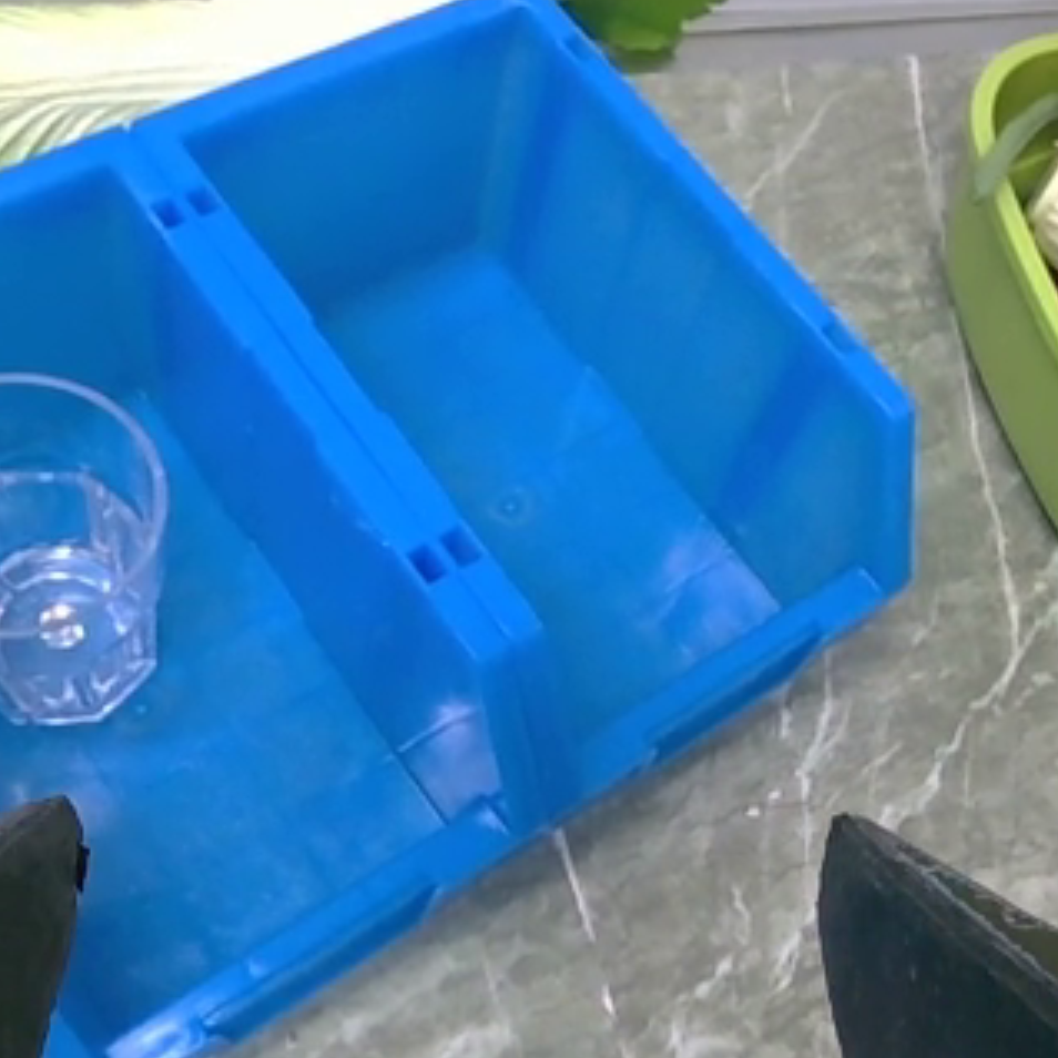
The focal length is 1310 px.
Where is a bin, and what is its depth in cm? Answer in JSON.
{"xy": [703, 314], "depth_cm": 43.7}
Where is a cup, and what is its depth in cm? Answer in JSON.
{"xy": [11, 537], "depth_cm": 41.4}
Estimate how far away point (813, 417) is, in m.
0.417
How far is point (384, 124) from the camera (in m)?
0.439
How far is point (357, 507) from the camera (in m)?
0.353
